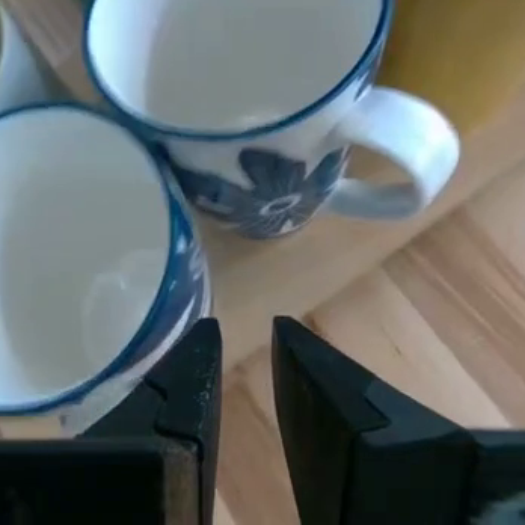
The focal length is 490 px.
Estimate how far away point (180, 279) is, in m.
0.120
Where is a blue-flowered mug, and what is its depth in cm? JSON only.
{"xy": [204, 42], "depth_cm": 15.9}
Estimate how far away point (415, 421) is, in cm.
6.2
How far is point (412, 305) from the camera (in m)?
0.245
